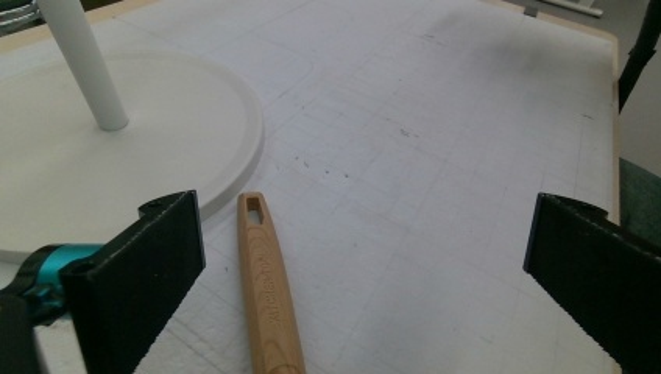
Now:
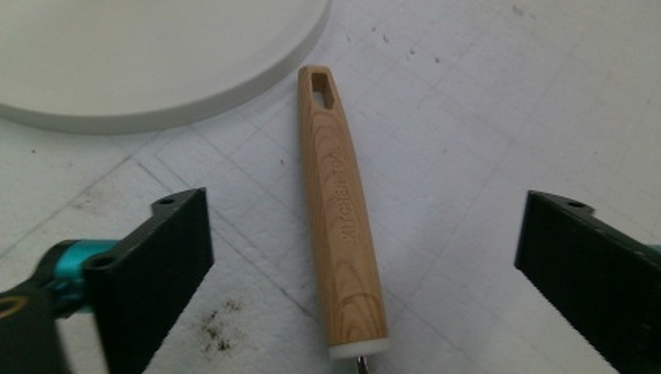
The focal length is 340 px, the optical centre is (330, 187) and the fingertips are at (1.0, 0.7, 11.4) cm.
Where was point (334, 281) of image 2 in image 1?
[263, 358]
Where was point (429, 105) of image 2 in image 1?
[341, 210]
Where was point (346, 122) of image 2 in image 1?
[275, 232]
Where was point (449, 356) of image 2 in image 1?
out of view
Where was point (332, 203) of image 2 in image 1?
[261, 296]
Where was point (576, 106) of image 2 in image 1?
[453, 198]
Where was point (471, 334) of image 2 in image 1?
out of view
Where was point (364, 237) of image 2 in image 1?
[286, 319]
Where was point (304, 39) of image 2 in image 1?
[241, 173]
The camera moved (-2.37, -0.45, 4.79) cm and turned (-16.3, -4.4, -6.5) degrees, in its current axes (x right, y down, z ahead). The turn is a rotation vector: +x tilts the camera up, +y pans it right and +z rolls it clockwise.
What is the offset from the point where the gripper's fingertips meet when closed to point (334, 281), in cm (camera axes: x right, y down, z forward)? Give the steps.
In image 1: (263, 358)
Lens distortion: small
Without the rotation = (263, 358) rotated by (16.3, 4.4, 6.5) degrees = (283, 242)
Disparity in x = 283 - 334 = -51 px
Pixels from centre = 283 - 330 = -47 px
Depth = (focal length * move right - pixels from centre * move ahead) / disparity = (340 * (-2.37) - (-47) * 4.79) / (-51) = (-805.8 - (-225.13)) / (-51) = -580.67 / (-51) = 11.4 cm
Right of the camera = (x - centre x) * depth / focal length = (334 - 330) * 11.4 / 340 = 0.1 cm
Down from the camera = (y - centre y) * depth / focal length = (281 - 187) * 11.4 / 340 = 3.2 cm
From the fingertips = (right, down, depth) - fingertips = (0.1, 3.2, 11.4) - (1.0, 0.7, 11.4) = (-0.9, 2.5, 0.0) cm
Between the fingers? no
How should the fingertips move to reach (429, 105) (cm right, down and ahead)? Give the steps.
In image 1: (341, 210)
Lens distortion: small
Without the rotation = (341, 210) rotated by (16.3, 4.4, 6.5) degrees = (371, 115)
Disparity in x = 371 - 429 = -58 px
Pixels from centre = 371 - 330 = 41 px
Depth = (focal length * move right - pixels from centre * move ahead) / disparity = (340 * (-2.37) - 41 * 4.79) / (-58) = (-805.8 - 196.39) / (-58) = -1002.19 / (-58) = 17.3 cm
Right of the camera = (x - centre x) * depth / focal length = (429 - 330) * 17.3 / 340 = 5.0 cm
Down from the camera = (y - centre y) * depth / focal length = (105 - 187) * 17.3 / 340 = -4.2 cm
From the fingertips = (right, down, depth) - fingertips = (5.0, -4.2, 17.3) - (1.0, 0.7, 11.4) = (4.0, -4.9, 5.9) cm
Between the fingers? no
